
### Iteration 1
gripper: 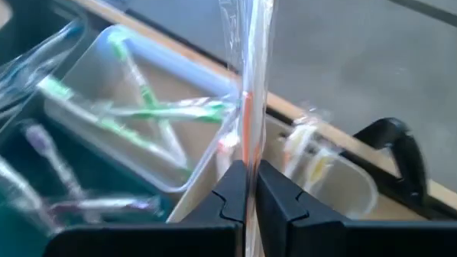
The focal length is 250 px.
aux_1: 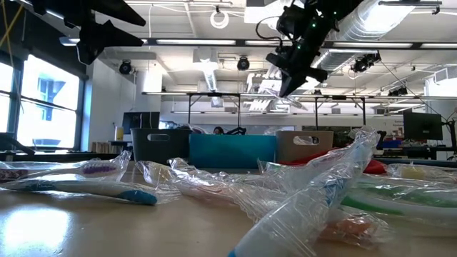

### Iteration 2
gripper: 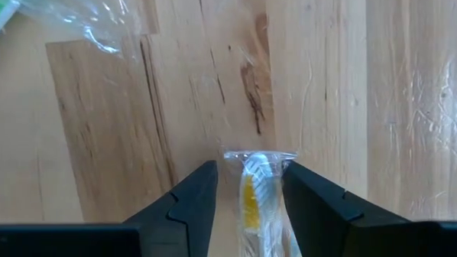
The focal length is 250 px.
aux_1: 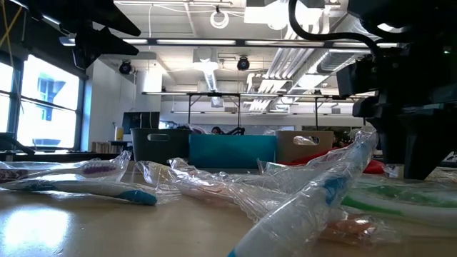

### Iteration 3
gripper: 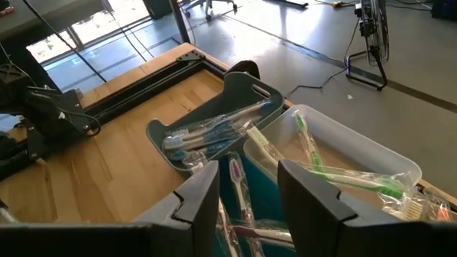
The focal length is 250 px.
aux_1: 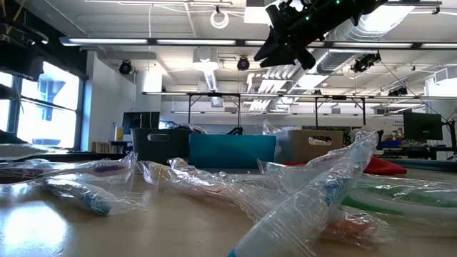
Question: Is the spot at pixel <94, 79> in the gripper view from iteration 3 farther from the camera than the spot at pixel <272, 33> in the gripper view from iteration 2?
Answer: Yep.

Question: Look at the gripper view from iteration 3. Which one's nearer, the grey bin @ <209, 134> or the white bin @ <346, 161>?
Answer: The white bin.

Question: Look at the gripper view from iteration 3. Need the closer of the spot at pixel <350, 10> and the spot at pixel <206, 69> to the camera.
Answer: The spot at pixel <206, 69>.

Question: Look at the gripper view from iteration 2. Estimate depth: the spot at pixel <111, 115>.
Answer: 9.9 centimeters.

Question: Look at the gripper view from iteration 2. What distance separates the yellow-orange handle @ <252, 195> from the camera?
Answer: 10.4 centimeters.

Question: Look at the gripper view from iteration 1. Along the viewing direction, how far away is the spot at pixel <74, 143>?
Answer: 24.9 centimeters.

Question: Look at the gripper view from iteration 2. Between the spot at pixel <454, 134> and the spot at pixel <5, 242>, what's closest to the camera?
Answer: The spot at pixel <5, 242>.

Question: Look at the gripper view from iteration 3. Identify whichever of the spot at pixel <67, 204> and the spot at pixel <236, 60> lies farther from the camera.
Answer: The spot at pixel <236, 60>.

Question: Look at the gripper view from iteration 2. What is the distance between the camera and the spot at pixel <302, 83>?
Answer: 10.4 centimeters.

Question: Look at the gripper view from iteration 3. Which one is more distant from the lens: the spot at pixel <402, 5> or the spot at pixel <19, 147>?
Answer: The spot at pixel <402, 5>.

